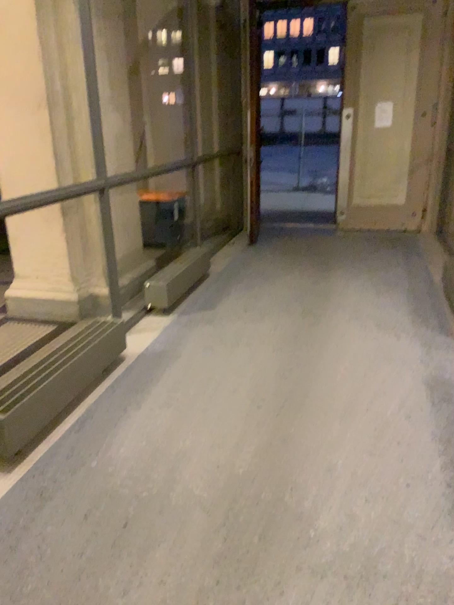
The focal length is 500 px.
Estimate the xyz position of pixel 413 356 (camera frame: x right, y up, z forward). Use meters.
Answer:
(1.18, -0.38, 3.16)

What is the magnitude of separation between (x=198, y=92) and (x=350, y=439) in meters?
3.84

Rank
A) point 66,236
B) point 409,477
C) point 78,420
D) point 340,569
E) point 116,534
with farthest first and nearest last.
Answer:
point 66,236
point 78,420
point 409,477
point 116,534
point 340,569

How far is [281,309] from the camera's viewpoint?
3.94m

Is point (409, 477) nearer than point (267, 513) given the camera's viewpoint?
No

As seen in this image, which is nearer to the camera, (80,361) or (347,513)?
(347,513)

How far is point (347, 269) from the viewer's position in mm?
4816

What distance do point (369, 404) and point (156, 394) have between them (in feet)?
3.82

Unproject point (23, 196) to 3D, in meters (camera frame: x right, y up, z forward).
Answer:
(-1.07, 0.53, 2.65)

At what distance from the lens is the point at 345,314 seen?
383cm

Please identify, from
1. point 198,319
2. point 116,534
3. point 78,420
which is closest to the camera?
point 116,534

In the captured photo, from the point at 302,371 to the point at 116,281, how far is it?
5.34 ft

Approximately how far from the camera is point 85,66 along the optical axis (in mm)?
3805

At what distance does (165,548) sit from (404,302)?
2.87 m

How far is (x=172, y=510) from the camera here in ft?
6.59

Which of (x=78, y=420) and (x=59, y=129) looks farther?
(x=59, y=129)

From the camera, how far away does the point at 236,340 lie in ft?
11.3

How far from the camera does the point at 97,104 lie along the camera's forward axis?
3.97 metres

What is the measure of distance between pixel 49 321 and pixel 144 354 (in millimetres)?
987

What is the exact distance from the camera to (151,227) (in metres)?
4.83

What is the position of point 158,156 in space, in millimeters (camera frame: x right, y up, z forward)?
(-650, 1346, 4824)

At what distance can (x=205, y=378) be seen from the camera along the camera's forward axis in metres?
2.98

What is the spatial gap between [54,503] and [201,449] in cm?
67
